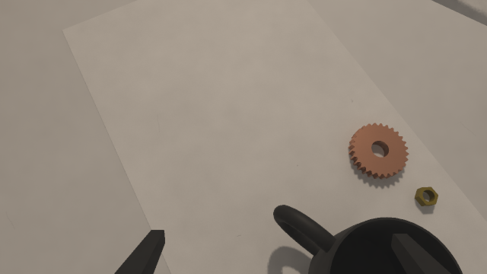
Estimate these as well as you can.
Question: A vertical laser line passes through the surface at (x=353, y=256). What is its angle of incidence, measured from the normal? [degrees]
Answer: ~0 deg.

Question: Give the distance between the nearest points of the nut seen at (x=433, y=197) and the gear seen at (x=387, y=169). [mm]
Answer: ~18 mm.

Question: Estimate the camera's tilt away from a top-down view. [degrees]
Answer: ~21 deg.

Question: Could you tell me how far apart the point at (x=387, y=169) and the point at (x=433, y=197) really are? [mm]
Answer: ~38 mm.

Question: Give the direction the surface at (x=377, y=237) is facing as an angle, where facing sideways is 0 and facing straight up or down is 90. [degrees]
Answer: ~5 deg.

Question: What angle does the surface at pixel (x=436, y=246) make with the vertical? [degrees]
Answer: ~2 deg.

